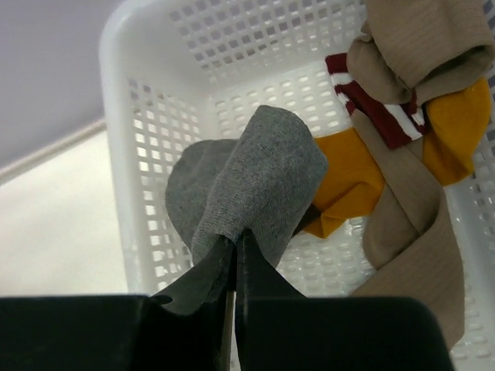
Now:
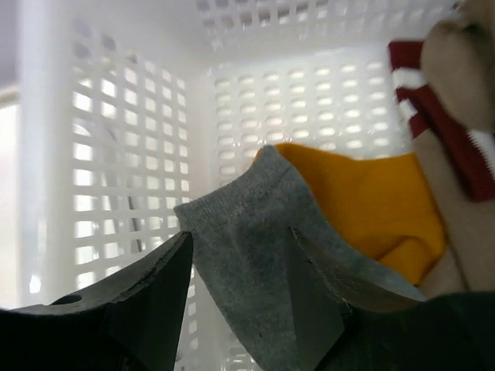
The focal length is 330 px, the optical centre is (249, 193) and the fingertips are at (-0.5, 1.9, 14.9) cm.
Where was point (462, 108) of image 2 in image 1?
[377, 91]
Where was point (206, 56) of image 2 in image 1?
[206, 88]
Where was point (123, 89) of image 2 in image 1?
[158, 115]
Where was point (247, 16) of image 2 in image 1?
[228, 58]
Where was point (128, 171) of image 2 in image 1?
[166, 163]
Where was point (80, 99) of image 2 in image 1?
[137, 122]
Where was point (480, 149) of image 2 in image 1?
[392, 115]
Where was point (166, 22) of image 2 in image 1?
[178, 71]
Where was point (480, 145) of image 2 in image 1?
[392, 112]
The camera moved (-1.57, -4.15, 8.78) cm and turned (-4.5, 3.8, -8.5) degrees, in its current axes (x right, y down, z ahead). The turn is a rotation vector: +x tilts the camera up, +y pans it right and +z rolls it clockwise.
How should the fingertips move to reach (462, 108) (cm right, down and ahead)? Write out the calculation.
Match in image 1: (377, 91)
Lens distortion: small
Without the rotation = (377, 91) rotated by (4.5, -3.8, 8.5) degrees = (371, 84)
Parallax in x = 371 - 462 = -91 px
Pixels from centre = 371 - 249 = 122 px
Depth = (focal length × move right - pixels from centre × move ahead) / parallax = (330 × (-1.57) - 122 × 8.78) / (-91) = (-518.1 - 1071.16) / (-91) = -1589.26 / (-91) = 17.5 cm
Right of the camera ≈ 11.5 cm
Down from the camera ≈ -4.6 cm
From the fingertips = (right, down, depth) - fingertips = (11.5, -4.6, 17.5) - (-0.5, 1.9, 14.9) = (12.0, -6.5, 2.6) cm
Would the fingertips close on that exact spot? no
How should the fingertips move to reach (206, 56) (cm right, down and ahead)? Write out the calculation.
Match in image 1: (206, 88)
Lens distortion: small
Without the rotation = (206, 88) rotated by (4.5, -3.8, 8.5) degrees = (201, 50)
Parallax in y = 50 - 56 = -6 px, too small to triangulate
Estimated depth ≈ 20.4 cm
Right of the camera = (x - centre x) × depth / focal length = (206 - 249) × 20.4 / 330 = -2.7 cm
Down from the camera = (y - centre y) × depth / focal length = (56 - 193) × 20.4 / 330 = -8.5 cm
From the fingertips = (right, down, depth) - fingertips = (-2.7, -8.5, 20.4) - (-0.5, 1.9, 14.9) = (-2.2, -10.4, 5.5) cm
Would the fingertips close on that exact spot? no
